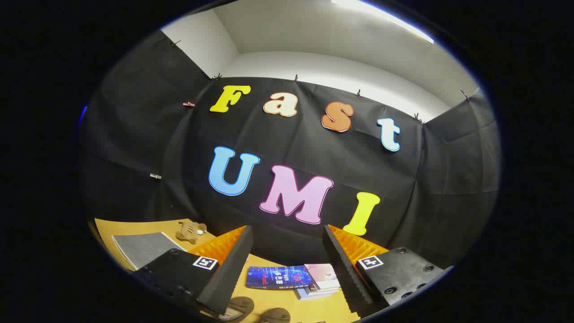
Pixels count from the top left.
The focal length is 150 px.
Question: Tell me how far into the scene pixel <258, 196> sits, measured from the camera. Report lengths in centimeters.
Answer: 83.3 centimeters

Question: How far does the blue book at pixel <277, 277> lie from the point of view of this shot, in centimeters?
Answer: 44.5 centimeters

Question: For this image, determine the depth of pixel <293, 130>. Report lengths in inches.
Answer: 35.1 inches

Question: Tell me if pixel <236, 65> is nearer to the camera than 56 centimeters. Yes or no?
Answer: no

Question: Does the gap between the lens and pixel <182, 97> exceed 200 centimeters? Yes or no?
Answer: no

